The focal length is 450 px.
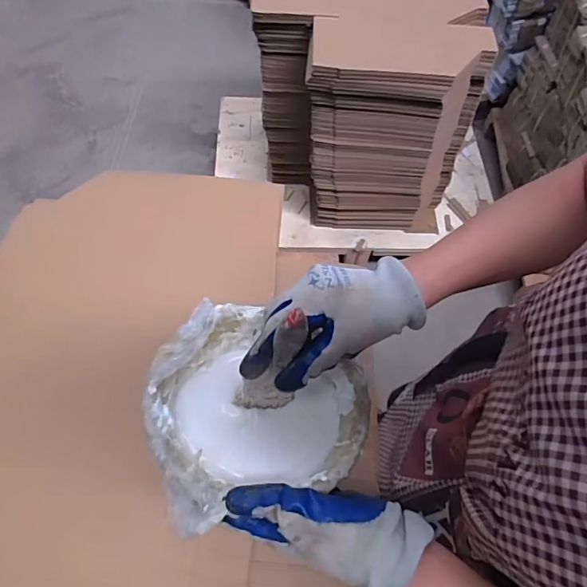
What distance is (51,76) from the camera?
207.6 centimetres

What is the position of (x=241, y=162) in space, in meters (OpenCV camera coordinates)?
(-0.194, -0.486, 1.669)

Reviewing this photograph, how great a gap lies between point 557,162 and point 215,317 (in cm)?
137.0

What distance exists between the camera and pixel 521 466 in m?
0.280

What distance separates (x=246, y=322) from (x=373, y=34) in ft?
3.312

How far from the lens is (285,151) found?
147.7 cm

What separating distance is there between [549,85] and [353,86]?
0.910 metres

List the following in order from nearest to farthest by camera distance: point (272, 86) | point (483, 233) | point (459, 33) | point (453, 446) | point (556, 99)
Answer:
point (483, 233) < point (453, 446) < point (459, 33) < point (272, 86) < point (556, 99)

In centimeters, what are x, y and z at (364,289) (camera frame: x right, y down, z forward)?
(5.6, -0.3, 35.4)

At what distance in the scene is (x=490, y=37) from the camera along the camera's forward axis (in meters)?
1.132

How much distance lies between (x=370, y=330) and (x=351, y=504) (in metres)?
0.132

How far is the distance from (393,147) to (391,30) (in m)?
0.284

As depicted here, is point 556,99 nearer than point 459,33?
No

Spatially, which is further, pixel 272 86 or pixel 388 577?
pixel 272 86

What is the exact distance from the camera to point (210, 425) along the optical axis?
41.8 centimetres

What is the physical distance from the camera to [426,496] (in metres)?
0.517

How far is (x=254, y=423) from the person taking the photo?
0.426m

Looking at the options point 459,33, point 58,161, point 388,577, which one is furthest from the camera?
point 58,161

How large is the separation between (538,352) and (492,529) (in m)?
0.119

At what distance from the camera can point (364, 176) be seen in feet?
4.298

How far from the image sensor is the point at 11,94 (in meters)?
1.985

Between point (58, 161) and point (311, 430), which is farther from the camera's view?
point (58, 161)

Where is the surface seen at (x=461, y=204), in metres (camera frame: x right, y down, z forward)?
(0.610, -0.323, 1.637)
